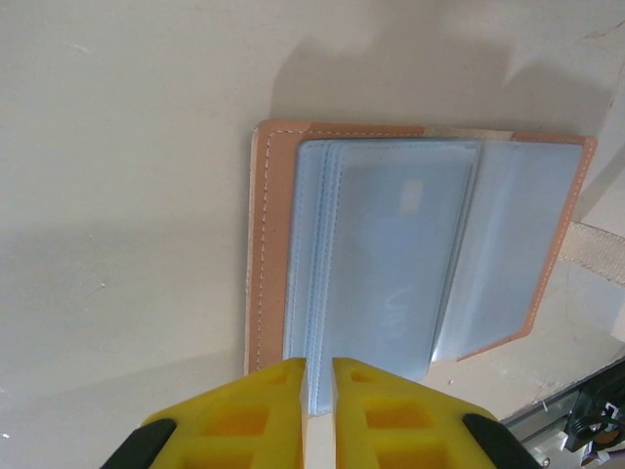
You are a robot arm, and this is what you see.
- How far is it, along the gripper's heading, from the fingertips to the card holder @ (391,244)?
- I'd say 4.1 cm.
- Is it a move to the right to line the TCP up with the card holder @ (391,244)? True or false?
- true
